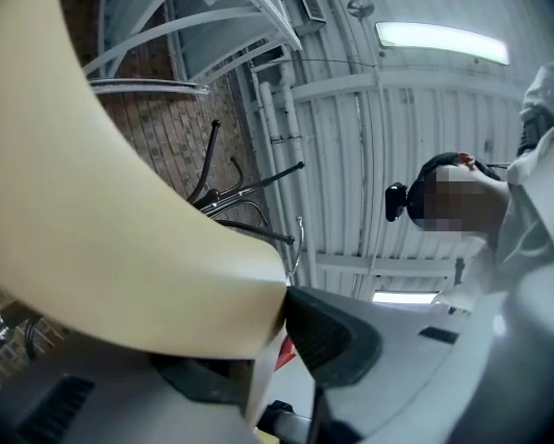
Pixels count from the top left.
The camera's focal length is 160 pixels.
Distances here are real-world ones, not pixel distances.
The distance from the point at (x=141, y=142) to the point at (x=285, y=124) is 117 centimetres.
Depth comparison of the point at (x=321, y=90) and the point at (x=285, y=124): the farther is the point at (x=285, y=124).
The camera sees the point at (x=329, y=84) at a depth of 100 centimetres.
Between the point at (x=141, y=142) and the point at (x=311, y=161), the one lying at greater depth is the point at (x=311, y=161).
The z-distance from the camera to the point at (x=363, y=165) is 143 centimetres.
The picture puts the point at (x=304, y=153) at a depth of 158 centimetres.
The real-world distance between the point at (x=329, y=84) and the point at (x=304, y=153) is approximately 71 centimetres.
